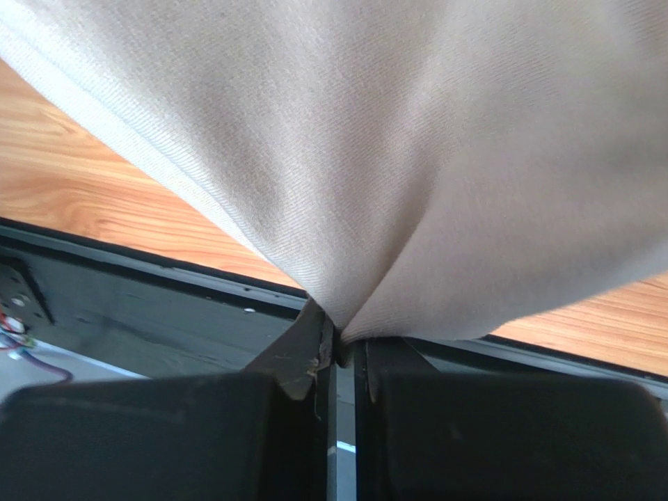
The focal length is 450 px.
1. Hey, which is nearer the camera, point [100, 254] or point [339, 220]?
point [339, 220]
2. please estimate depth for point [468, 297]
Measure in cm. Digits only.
13.0
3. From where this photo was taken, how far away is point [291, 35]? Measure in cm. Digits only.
14.2
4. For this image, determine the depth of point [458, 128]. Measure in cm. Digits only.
14.3
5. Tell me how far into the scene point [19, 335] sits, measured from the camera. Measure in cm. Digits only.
43.4
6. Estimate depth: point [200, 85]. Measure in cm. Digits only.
13.8
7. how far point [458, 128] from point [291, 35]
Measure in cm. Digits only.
6.1
